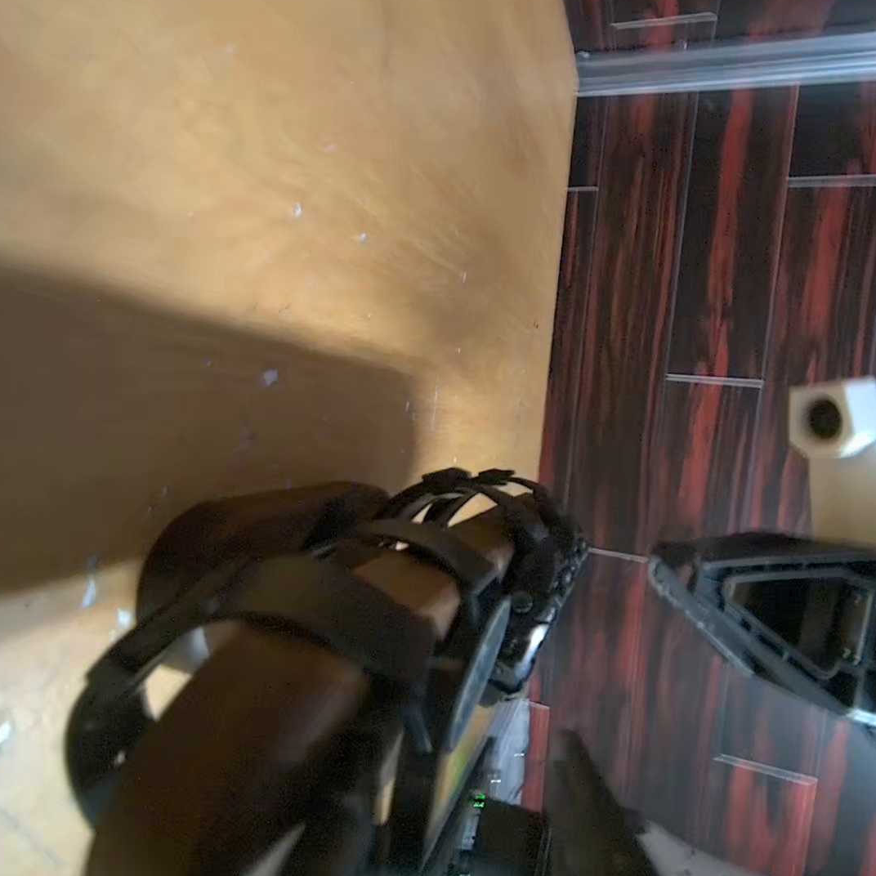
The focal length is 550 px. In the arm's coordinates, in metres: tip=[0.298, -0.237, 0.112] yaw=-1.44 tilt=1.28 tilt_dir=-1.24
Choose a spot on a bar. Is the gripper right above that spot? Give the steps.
Bar: pixel (246, 755)
Where the gripper would land: (27, 647)
Offset right in the image ≈ -0.025 m, ignoring height (the point only appears right of the landing spot because of the viewpoint)
Offset up in the image ≈ 0.018 m, ignoring height (the point only appears below the landing spot because of the viewpoint)
Image right, in the arm's axes = (cos(yaw), sin(yaw)) = (cos(-1.44), sin(-1.44)) = (0.130, -0.991)
Image up, in the arm's axes = (-sin(yaw), cos(yaw)) = (0.991, 0.130)
Move = offset right * image right + offset up * image up = -0.025 * (0.130, -0.991) + 0.018 * (0.991, 0.130) = (0.015, 0.027) m
Target = tip + move = (0.298, -0.237) + (0.015, 0.027) = (0.313, -0.210) m
Distance to move = sqrt(0.015^2 + 0.027^2) = 0.031 m
Lined up (within 0.02 m)? 0.031 >= 0.02, so no
